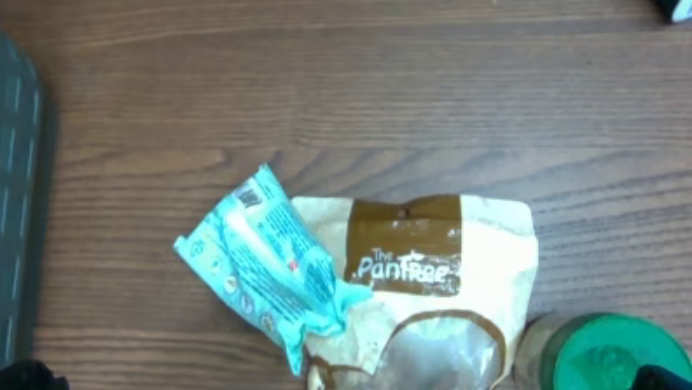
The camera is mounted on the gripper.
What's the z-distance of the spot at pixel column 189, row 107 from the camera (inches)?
Around 15.6 in.
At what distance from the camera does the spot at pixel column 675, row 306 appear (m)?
That's 0.350 m.
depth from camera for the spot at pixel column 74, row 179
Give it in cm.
I'd say 39.0 cm.
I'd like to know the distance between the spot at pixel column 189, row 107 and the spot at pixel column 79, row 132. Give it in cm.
It comes to 8.1 cm.
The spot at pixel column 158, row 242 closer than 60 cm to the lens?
yes
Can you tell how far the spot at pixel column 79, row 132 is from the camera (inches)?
15.6 in, roughly.
